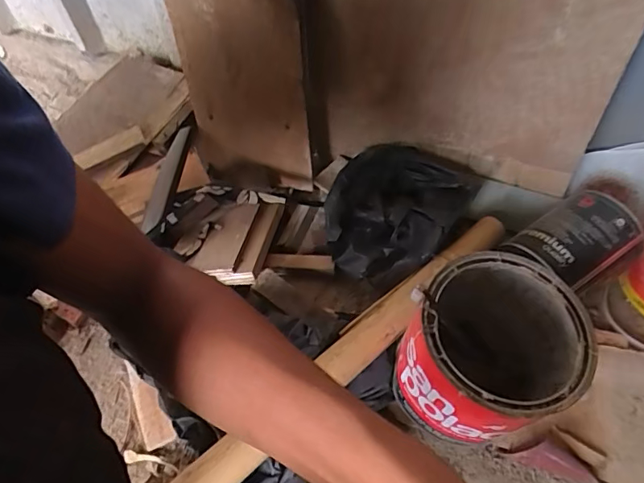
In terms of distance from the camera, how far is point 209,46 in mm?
624

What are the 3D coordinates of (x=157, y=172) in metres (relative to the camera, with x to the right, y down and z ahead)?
(-0.267, -0.112, 0.767)

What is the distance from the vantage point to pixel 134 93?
2.950ft

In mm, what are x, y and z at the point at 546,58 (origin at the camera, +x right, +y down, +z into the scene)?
(260, -212, 547)

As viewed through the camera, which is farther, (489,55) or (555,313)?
(489,55)

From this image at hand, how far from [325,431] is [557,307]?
0.312 metres

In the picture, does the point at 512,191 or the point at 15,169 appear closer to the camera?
the point at 15,169

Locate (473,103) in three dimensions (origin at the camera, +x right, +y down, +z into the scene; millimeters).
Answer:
(194, -177, 605)

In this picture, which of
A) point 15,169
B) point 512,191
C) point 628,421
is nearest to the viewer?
point 15,169

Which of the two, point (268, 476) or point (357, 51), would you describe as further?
point (357, 51)

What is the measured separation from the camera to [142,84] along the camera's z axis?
91.6 centimetres

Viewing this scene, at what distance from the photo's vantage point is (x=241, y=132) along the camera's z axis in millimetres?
700

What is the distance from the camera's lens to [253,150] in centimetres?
71.8

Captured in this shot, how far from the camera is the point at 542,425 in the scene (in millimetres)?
516

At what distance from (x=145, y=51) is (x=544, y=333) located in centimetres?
92.1

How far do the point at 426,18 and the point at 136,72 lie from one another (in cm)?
56.2

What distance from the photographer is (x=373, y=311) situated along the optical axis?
554 mm

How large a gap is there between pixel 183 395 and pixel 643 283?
1.837 ft

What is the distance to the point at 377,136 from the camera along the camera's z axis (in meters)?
0.699

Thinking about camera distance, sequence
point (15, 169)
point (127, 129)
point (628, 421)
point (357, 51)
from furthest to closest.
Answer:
point (127, 129) → point (357, 51) → point (628, 421) → point (15, 169)

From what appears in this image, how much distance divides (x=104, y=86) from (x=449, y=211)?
713 millimetres

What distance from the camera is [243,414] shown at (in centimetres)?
27.1

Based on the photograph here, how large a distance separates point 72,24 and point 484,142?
84.9 centimetres
